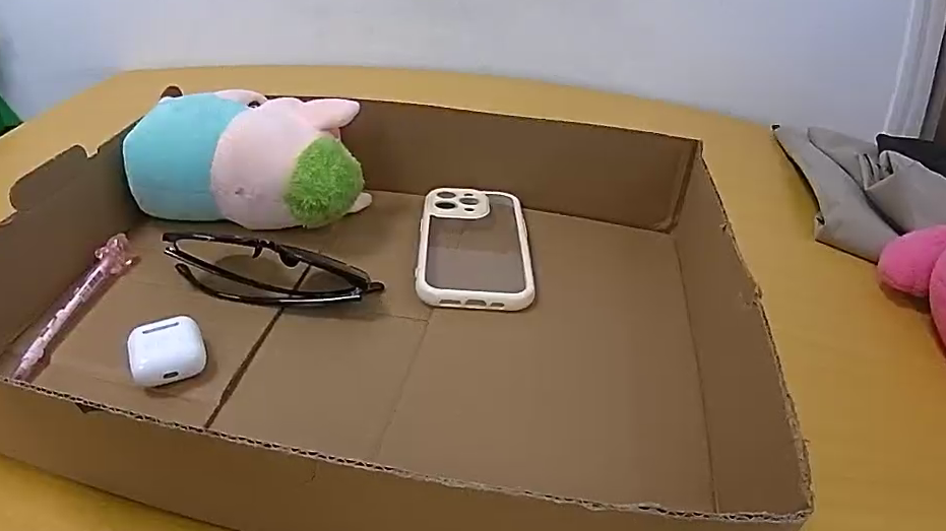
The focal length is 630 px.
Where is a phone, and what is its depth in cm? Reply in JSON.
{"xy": [471, 236], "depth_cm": 43.0}
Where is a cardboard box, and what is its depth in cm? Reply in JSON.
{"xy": [539, 447], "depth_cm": 29.7}
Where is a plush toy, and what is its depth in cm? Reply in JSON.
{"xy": [245, 157], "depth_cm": 40.3}
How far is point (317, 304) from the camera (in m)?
0.378
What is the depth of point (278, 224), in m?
0.431
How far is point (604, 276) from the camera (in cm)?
41.0
